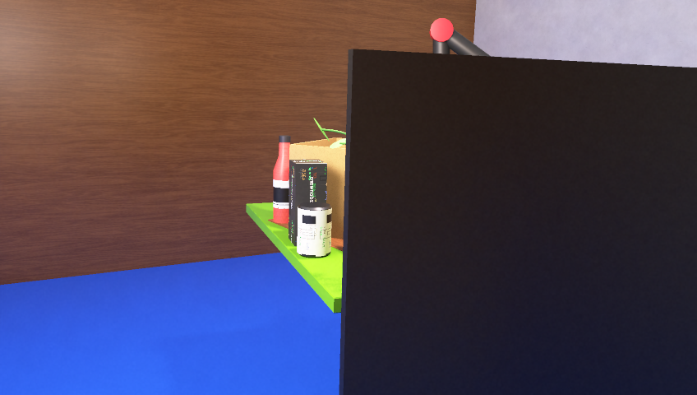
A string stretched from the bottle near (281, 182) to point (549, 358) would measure 78 centimetres.
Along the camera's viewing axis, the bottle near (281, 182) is 150 centimetres out.
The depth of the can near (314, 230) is 120 centimetres.
